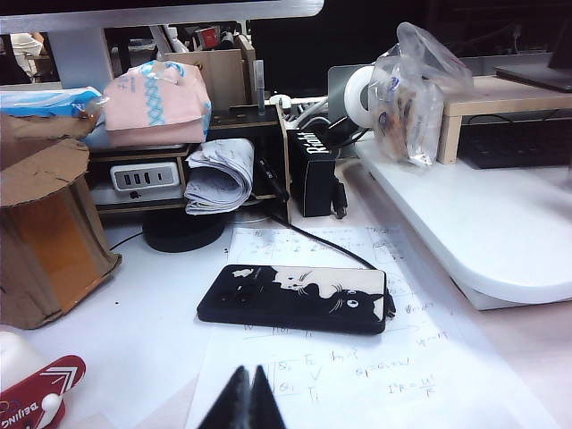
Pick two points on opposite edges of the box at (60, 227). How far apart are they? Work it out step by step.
Actual span ≈ 16.0 cm
Edge pixels: (60, 141), (60, 316)
Span in the image = 316 - 141 = 175 px
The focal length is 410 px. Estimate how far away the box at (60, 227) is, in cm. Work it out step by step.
Depth = focal length · actual span / span in the image = 410 · 16.0 / 175 = 37.5 cm
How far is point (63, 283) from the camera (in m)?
0.38
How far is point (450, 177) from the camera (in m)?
0.51
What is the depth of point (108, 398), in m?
0.30
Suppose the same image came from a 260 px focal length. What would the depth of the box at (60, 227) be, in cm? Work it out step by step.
Depth = focal length · actual span / span in the image = 260 · 16.0 / 175 = 23.8 cm
